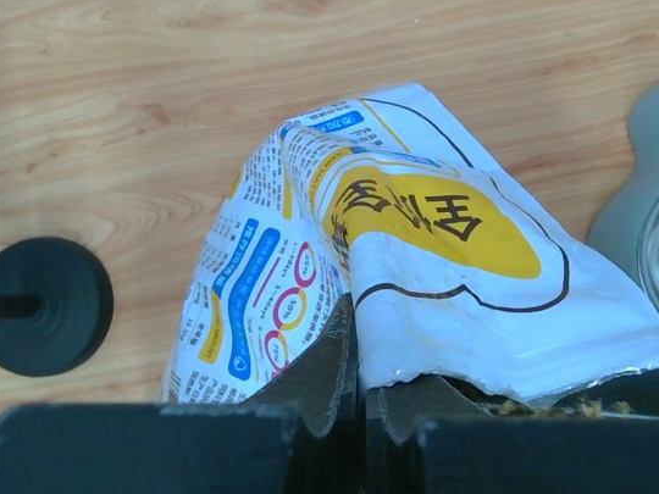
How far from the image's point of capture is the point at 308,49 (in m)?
0.431

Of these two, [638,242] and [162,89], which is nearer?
[638,242]

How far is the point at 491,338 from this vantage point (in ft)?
0.395

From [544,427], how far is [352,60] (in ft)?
1.396

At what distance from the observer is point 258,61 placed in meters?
0.435

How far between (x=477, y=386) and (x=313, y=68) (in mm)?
369

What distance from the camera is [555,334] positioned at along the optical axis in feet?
0.414

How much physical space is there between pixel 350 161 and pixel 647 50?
36.1cm

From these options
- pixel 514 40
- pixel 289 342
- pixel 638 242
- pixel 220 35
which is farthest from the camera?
pixel 220 35

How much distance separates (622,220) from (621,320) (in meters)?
0.269

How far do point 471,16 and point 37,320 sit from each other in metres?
0.415

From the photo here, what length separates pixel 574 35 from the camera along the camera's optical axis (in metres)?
0.407

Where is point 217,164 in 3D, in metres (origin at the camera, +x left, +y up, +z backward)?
(0.089, 0.067, -0.431)

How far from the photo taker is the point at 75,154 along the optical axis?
445 millimetres

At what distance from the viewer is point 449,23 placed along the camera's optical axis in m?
0.420

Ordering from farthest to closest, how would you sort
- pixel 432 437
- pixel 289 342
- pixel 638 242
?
1. pixel 638 242
2. pixel 289 342
3. pixel 432 437

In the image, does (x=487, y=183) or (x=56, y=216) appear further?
(x=56, y=216)

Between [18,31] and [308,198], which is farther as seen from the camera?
[18,31]

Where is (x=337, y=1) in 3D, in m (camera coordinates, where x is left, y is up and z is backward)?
(-0.007, 0.202, -0.432)

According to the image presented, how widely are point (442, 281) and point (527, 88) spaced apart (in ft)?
1.099

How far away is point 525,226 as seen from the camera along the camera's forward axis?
153 mm

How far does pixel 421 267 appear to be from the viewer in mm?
131

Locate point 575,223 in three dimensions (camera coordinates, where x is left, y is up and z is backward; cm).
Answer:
(-19.0, 1.8, -39.3)
